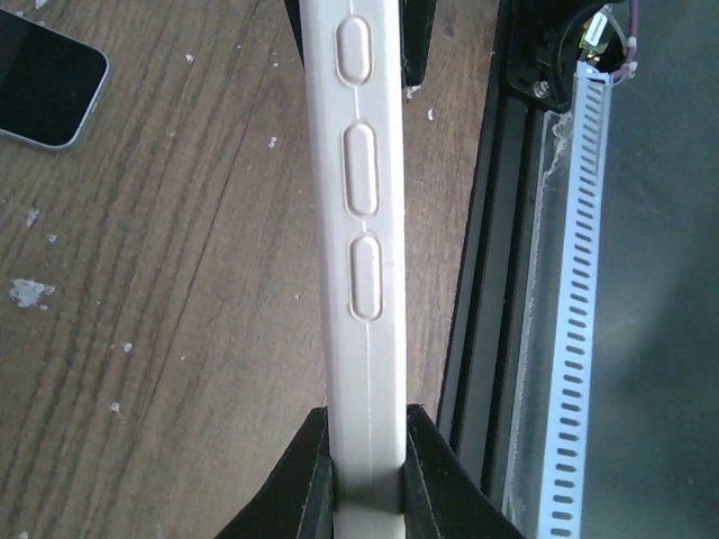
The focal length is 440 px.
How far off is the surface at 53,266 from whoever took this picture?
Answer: 24.4 centimetres
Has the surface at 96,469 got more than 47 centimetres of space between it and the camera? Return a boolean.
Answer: False
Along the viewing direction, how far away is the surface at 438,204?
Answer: 33.7 centimetres
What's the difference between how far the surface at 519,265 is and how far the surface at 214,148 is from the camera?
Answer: 6.2 centimetres
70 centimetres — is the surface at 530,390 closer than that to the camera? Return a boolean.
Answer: True
